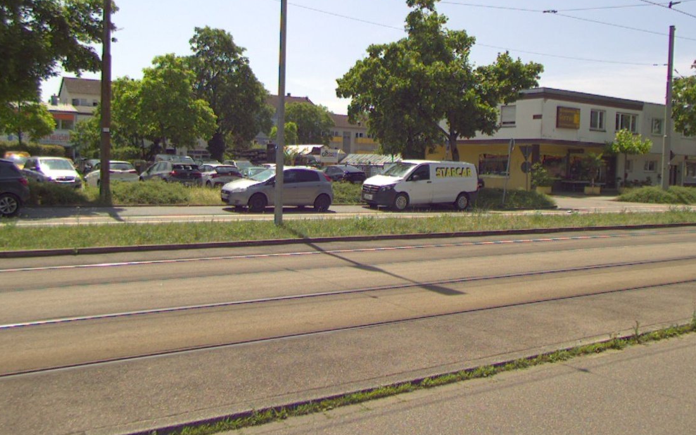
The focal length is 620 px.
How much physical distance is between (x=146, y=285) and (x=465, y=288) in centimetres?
386

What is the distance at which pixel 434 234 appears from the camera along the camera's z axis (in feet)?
44.7

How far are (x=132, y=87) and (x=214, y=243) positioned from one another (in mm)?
36972

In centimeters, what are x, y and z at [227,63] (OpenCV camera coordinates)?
(-1195, -1461, 6011)

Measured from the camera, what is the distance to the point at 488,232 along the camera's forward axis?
47.5ft

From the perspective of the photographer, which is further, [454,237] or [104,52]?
[104,52]

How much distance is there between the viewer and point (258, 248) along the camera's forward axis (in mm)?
10705

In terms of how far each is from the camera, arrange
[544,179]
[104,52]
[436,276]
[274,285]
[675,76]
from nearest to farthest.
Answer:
[274,285] → [436,276] → [104,52] → [544,179] → [675,76]

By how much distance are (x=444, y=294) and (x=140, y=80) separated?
40.4 m

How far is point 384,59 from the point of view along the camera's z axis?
2804cm

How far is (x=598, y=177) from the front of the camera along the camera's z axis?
4922 cm

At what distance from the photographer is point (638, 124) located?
50.0 m

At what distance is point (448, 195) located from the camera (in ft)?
83.5

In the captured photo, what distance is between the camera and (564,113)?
4439 centimetres

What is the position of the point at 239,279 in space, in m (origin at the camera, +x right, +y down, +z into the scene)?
(-1.37, 0.74, 7.78)

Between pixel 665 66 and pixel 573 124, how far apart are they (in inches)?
290

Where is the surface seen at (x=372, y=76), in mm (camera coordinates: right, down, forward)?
(1094, -6188, 28355)

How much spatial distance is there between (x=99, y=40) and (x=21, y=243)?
12666 mm

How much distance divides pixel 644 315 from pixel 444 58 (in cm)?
2457

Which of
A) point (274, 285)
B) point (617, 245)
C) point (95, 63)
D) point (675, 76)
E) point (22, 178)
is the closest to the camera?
point (274, 285)

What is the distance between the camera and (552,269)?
9.76 m

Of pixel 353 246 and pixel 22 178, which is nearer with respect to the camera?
pixel 353 246

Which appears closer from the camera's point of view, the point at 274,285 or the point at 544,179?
the point at 274,285
